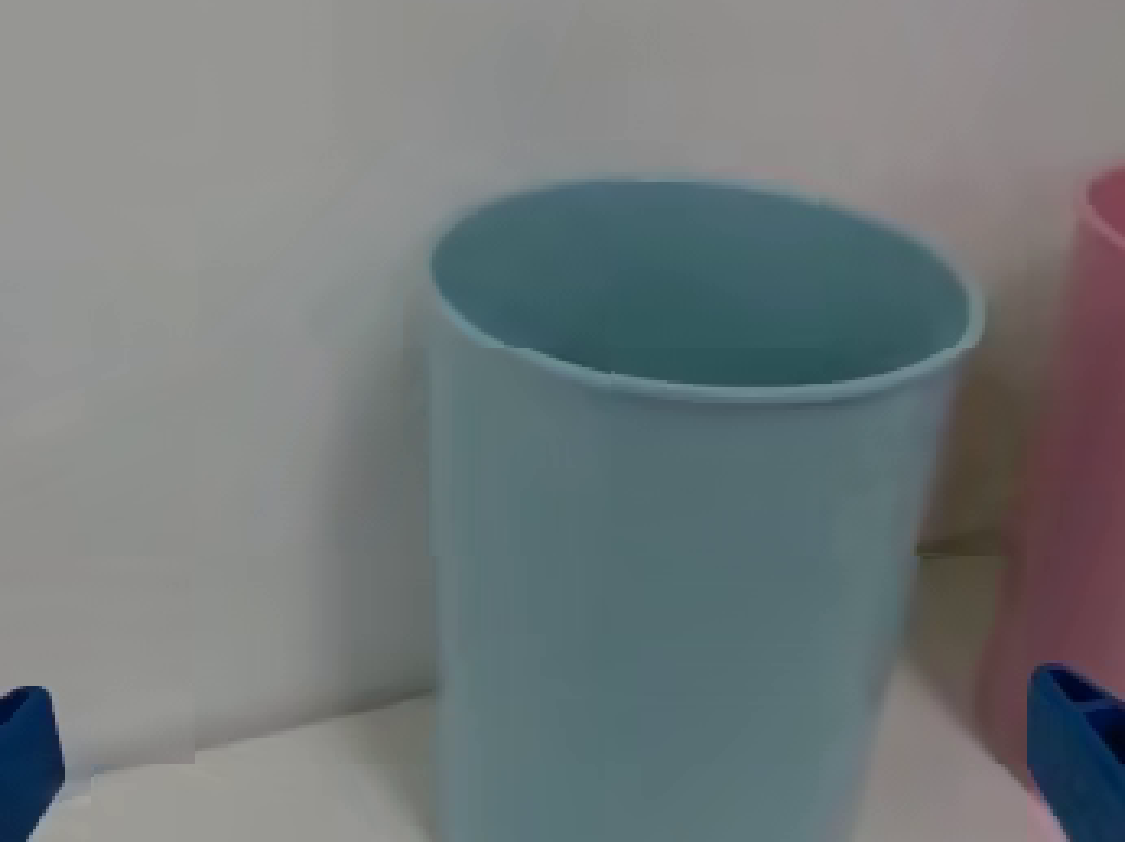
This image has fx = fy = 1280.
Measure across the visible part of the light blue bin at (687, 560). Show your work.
Real size ~ 14.6 cm
Edge pixels: (432, 522), (894, 641)
Apparent size = sqrt((894 - 432)**2 + (641 - 522)**2) = 477 px
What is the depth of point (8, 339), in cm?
40.9
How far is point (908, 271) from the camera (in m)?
0.41
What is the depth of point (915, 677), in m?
0.56
